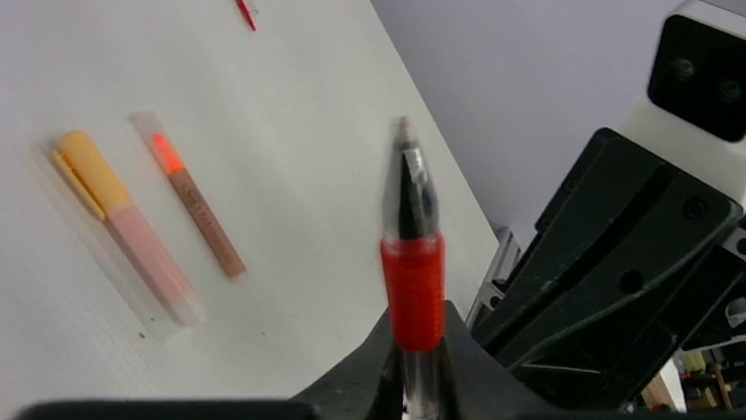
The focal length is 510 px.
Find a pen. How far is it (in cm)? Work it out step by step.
Pixel: (79, 159)
Edge pixels: (64, 137), (192, 324)
Size in the image = √((192 - 64)² + (324 - 137)²) = 227 px
Real size ≈ 11.7 cm
Distance = focal length · real size / size in the image = 510 · 11.7 / 227 = 26.3 cm
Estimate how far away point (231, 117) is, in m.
0.39
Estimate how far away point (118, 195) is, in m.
0.26
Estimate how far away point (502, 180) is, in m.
0.82
